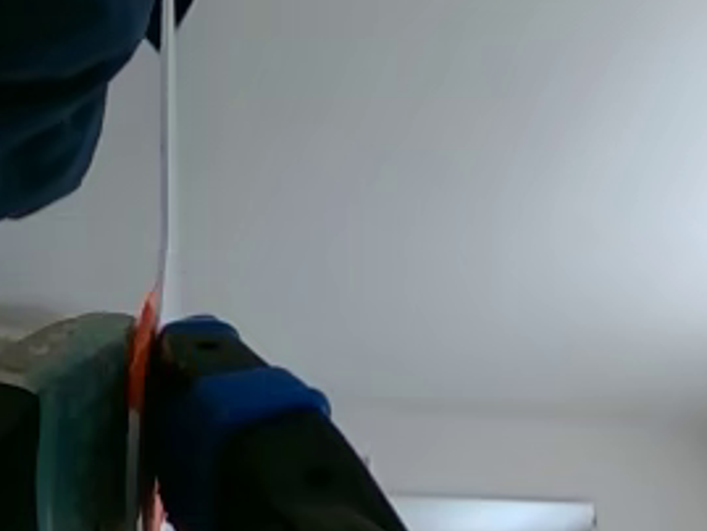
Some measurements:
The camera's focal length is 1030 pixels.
Tell me how far into the scene pixel (495, 503) sits, measured from the camera. Use centimetres.
248 cm
Between pixel (526, 408) and pixel (198, 90), which is further from where the shot was taken?
pixel (526, 408)
How much is the distance from pixel (198, 90) to pixel (287, 337), in centimetres?
84 cm
Work out how far pixel (490, 77) is from the camera's viewpoint. Use centimetres.
143 cm
